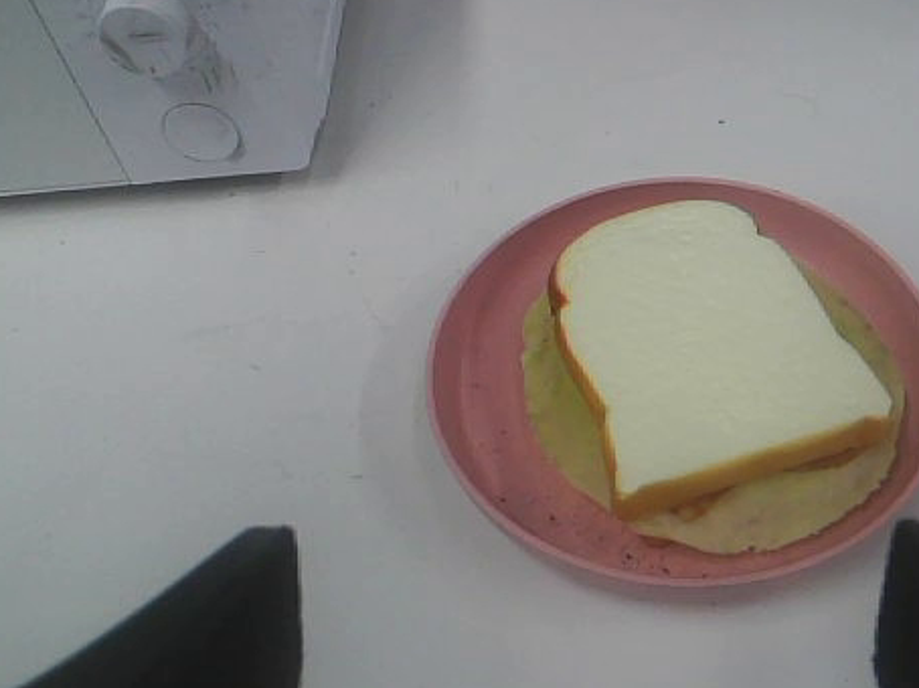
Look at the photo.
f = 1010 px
[INFO] approach-axis distance from the fingertips to the round pink plate near 484,419: 281 mm.
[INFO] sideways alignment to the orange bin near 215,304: Orange bin not found.
[INFO] the sandwich near 711,351 lateral side vs the fingertips: Right.
